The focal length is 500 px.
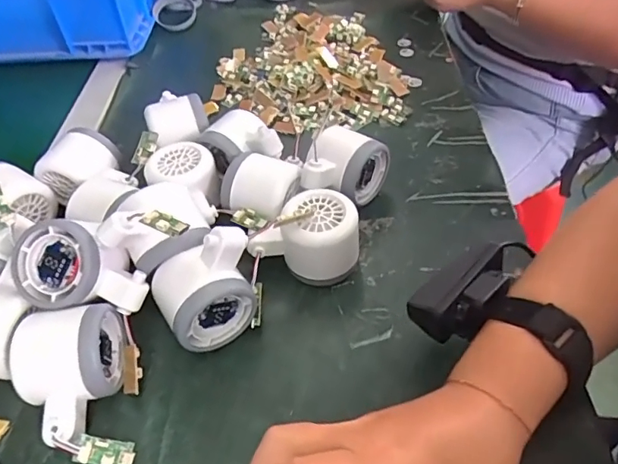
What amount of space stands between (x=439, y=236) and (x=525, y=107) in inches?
17.22

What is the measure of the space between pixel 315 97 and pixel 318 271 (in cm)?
24.4

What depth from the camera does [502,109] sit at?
0.760m

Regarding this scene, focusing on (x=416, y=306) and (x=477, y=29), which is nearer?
(x=416, y=306)

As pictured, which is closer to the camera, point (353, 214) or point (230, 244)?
point (230, 244)

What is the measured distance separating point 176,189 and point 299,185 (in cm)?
9.7

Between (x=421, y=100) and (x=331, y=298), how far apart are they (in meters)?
0.269

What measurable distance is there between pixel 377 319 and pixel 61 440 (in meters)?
0.214

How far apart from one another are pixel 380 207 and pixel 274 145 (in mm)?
106

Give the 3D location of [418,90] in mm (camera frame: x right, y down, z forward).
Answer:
(122, -157, 554)

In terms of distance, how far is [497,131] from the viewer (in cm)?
72.4

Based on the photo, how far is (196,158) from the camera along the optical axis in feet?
1.375

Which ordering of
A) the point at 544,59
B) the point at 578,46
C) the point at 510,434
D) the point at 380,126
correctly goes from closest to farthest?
the point at 510,434, the point at 380,126, the point at 578,46, the point at 544,59

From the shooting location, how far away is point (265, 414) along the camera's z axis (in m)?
0.324

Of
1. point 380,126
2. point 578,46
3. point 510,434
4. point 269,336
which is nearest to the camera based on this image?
point 510,434

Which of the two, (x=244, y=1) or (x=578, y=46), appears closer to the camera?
(x=578, y=46)

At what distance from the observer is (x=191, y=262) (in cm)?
33.9

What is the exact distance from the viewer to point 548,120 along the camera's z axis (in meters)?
0.742

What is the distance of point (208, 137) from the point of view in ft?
1.430

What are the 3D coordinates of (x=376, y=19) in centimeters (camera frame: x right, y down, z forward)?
(9.3, -29.2, 68.4)

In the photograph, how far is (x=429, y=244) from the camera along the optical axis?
41.3 cm

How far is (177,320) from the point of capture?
327 mm

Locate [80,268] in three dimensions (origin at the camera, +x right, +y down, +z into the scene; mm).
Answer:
(-148, 23, 327)
